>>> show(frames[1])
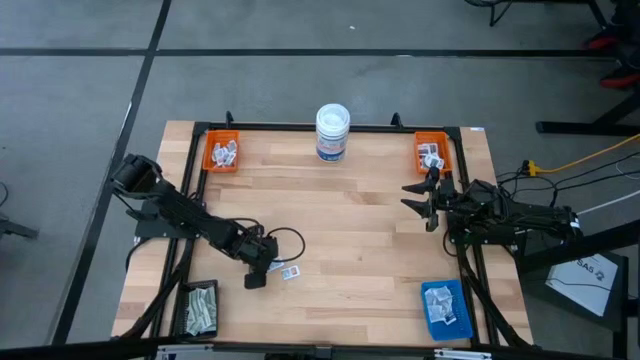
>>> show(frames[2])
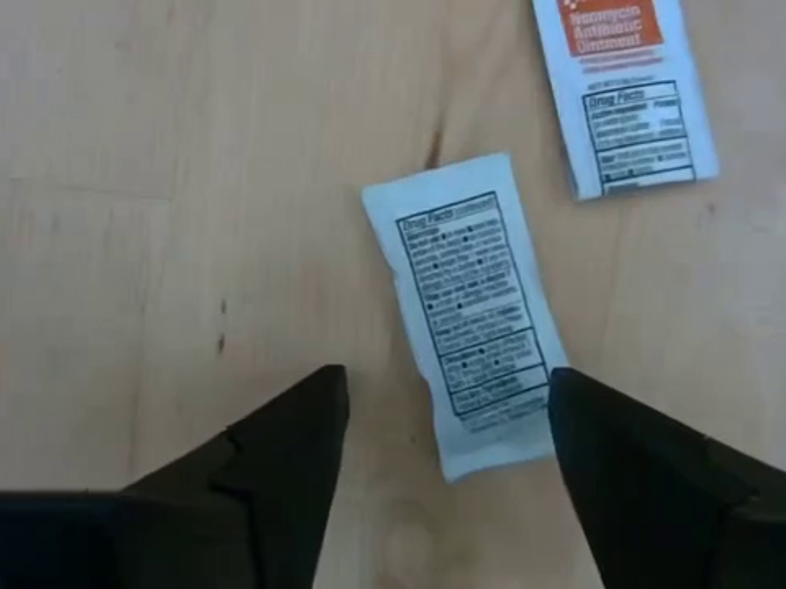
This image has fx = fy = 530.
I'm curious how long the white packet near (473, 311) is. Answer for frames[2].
Looks like 2.5 inches.
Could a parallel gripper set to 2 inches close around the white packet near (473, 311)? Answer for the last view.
yes
